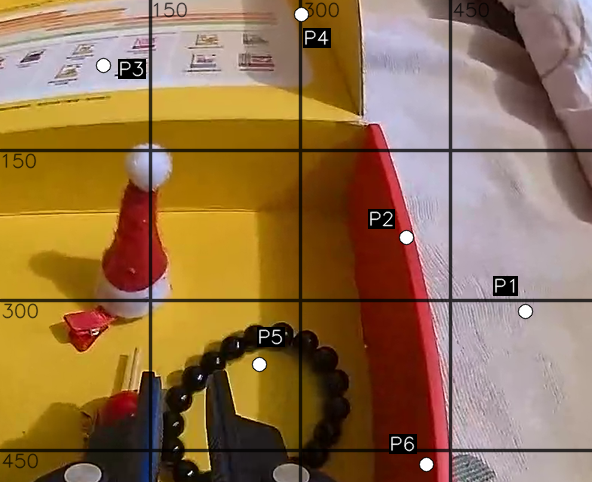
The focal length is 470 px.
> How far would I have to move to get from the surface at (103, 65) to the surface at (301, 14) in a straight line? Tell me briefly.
Close to 136mm.
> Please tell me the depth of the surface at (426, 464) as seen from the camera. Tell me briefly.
110mm or so.
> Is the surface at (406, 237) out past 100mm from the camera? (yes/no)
yes
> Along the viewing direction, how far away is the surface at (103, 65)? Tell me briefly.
218mm or so.
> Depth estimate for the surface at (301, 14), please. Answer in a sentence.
I'd say 284mm.
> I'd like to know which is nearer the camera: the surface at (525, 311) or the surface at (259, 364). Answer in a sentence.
The surface at (259, 364) is nearer.
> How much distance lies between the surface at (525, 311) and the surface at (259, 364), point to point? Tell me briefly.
130mm
